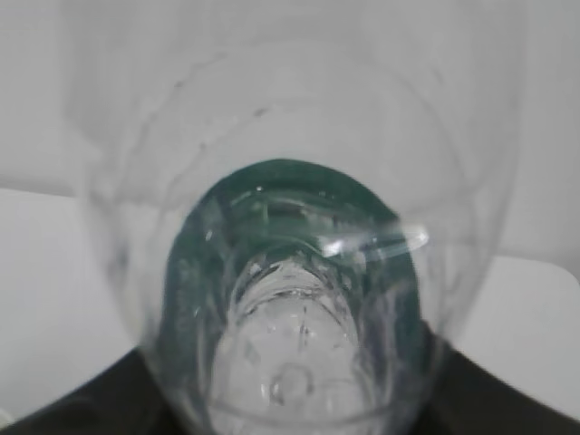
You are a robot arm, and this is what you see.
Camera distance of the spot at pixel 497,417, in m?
0.061 metres, roughly.
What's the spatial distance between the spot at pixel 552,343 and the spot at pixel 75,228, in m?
roughly 0.537 metres
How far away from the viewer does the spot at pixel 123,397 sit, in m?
About 0.068 metres from the camera.
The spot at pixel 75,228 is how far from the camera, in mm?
Looks like 552 millimetres.
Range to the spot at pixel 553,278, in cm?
Somewhere near 51.8 centimetres.
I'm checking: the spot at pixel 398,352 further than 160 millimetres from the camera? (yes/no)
No.
